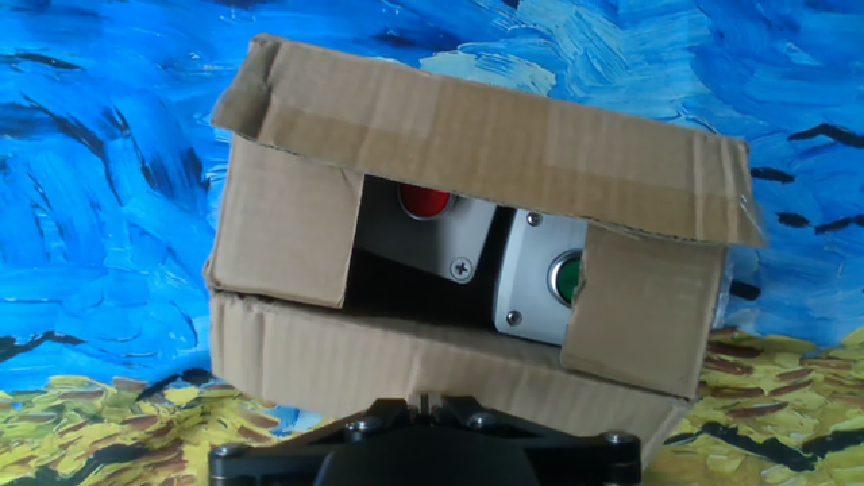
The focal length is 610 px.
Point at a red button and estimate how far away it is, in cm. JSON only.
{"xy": [424, 201], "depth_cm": 29.9}
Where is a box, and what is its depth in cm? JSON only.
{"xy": [334, 115], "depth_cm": 23.5}
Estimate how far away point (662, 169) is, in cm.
23.6
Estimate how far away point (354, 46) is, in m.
0.393
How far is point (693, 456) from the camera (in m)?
0.383
